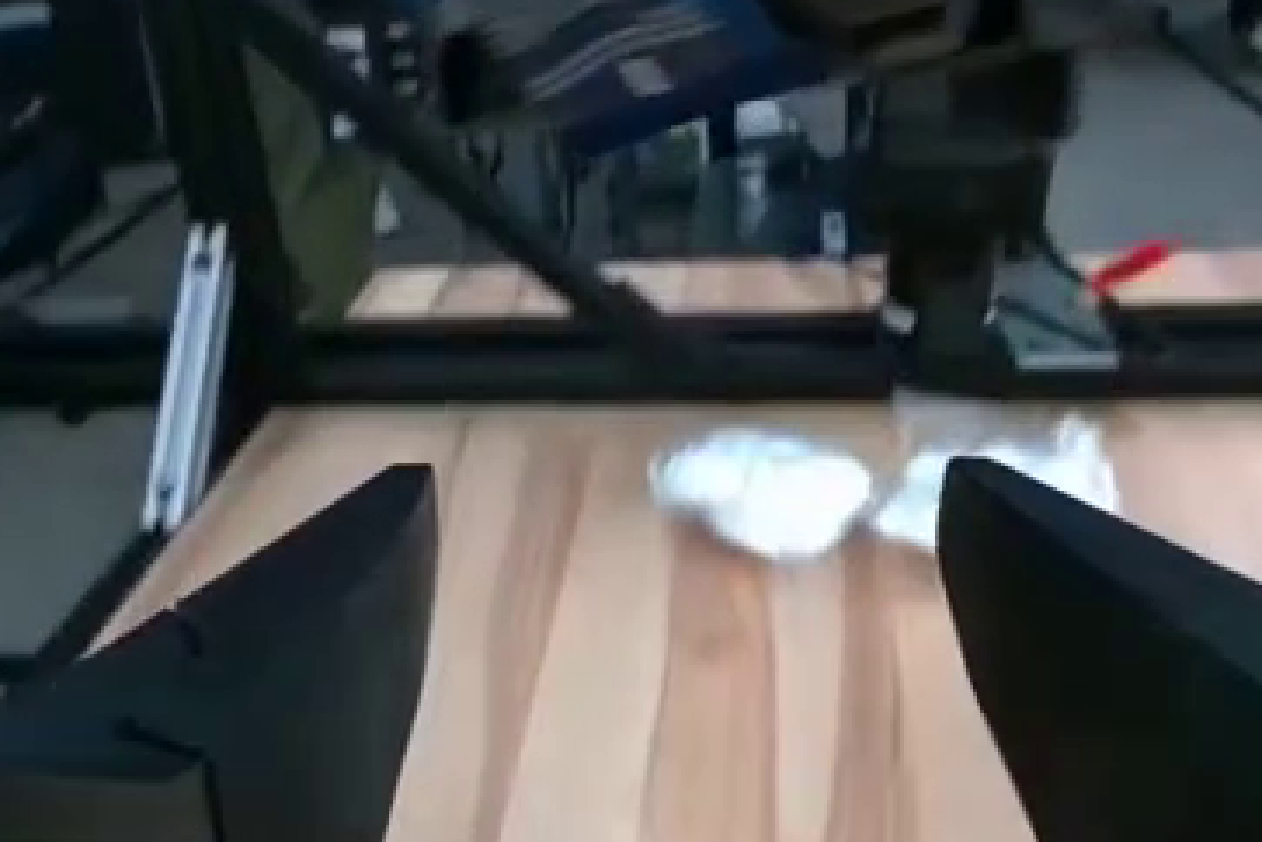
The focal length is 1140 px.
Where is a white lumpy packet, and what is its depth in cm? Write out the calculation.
Location: (770, 488)
Edges: (661, 456), (856, 521)
Apparent size = √((856 − 661)² + (521 − 456)²) = 206 px
Physical size ≈ 8.8 cm
Depth = focal length × physical size ÷ apparent size = 1140 × 8.8 ÷ 206 = 48.7 cm
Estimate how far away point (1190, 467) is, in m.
0.503
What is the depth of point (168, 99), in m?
0.548
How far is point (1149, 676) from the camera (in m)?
0.074
